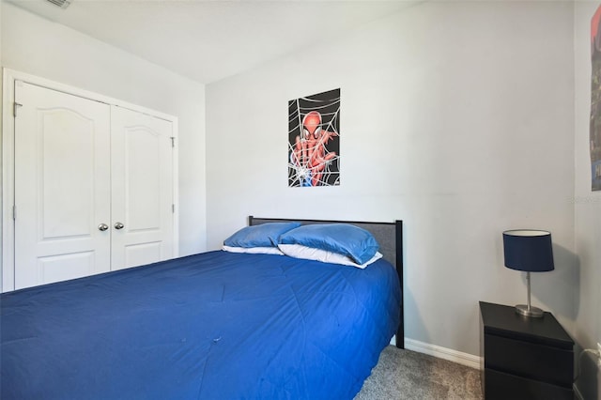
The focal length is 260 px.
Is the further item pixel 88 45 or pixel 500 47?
pixel 88 45

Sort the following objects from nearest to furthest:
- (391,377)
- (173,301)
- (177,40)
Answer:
(173,301) < (391,377) < (177,40)

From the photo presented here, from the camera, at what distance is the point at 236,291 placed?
1338 millimetres

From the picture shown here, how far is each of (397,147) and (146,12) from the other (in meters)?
2.34

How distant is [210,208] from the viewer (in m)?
3.41

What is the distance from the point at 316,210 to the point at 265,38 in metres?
1.70

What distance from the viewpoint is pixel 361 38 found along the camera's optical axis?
92.0 inches

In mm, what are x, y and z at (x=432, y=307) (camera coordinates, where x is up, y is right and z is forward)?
(-824, 1011, 2016)

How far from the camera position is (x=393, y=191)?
7.11ft

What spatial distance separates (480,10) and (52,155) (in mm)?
3495

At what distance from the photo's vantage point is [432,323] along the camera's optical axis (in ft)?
6.60

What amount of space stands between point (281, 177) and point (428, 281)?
5.47 ft

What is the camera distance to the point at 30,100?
209cm

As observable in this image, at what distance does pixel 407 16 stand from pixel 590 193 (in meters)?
1.75

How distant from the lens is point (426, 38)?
6.71 ft

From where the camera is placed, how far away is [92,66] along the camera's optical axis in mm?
2449

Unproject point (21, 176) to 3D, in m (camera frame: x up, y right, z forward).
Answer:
(0.19, -2.17, 2.04)

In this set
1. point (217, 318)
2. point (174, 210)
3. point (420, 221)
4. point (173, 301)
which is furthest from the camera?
point (174, 210)

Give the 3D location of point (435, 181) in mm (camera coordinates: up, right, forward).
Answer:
(139, 1026, 2002)

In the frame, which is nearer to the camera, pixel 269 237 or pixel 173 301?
pixel 173 301

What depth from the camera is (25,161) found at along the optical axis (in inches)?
81.2

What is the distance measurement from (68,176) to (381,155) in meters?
2.71

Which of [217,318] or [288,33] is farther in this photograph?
[288,33]
